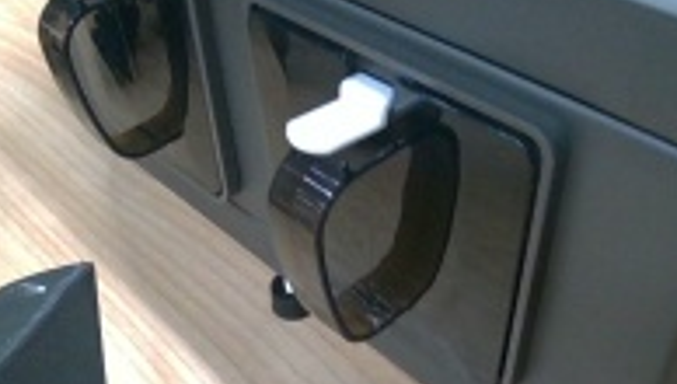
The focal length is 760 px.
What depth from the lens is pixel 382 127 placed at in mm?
152

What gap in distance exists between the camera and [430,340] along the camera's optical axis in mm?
200

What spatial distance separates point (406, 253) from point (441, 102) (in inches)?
1.55

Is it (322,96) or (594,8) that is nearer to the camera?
(594,8)

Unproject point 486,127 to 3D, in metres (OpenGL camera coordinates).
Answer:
(0.027, 0.012, -0.142)

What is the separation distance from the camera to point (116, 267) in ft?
1.004

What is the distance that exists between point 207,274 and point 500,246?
0.548ft

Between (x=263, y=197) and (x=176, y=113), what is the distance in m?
0.040

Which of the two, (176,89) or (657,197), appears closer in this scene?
(657,197)

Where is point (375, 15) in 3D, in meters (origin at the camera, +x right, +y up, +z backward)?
(0.007, 0.036, -0.158)

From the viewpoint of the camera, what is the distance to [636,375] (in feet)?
0.493

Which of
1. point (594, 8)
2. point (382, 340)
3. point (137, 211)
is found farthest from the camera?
point (137, 211)

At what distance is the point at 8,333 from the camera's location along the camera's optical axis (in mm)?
77

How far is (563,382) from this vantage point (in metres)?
0.170

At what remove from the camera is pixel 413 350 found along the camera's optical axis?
0.709 feet

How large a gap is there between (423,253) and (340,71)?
4.4 cm

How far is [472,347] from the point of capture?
0.180 metres

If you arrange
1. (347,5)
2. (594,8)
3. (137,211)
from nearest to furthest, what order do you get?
(594,8), (347,5), (137,211)

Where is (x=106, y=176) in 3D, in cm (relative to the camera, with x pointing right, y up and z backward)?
(-10.6, 0.7, -34.8)

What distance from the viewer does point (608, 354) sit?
15.4 centimetres

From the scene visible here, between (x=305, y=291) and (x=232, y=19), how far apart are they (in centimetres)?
7.7

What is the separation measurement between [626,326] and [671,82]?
53 mm
